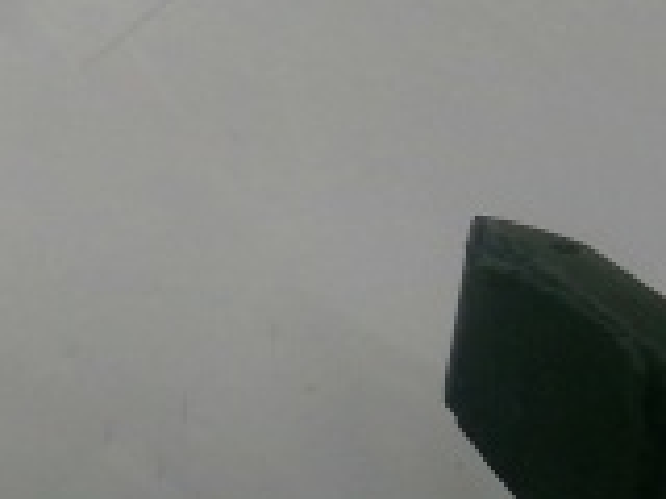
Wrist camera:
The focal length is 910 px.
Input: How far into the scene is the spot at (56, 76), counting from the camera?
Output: 199 mm
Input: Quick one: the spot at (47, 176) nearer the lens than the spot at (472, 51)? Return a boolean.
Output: true
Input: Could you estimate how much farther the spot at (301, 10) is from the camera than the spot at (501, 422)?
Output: 123 mm
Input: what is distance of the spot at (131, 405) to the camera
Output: 146 mm
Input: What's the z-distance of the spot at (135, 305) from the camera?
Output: 160 mm
